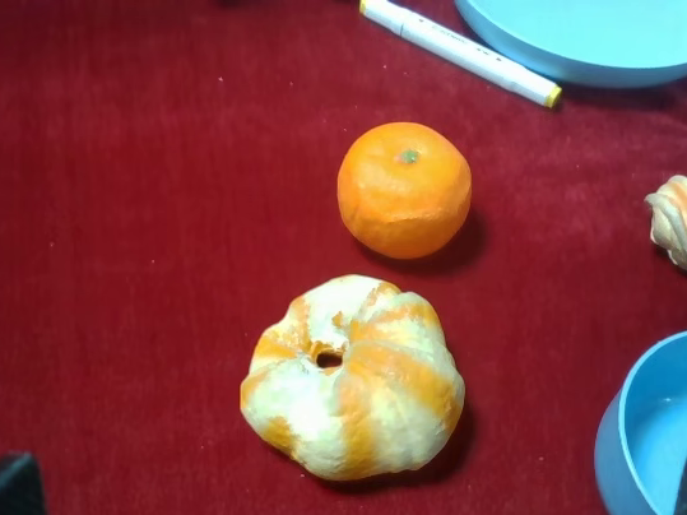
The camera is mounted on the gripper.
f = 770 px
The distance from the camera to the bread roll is 348 millimeters.
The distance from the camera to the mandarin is 396 millimeters.
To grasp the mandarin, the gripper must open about 71 millimeters.
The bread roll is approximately 108 millimeters in width.
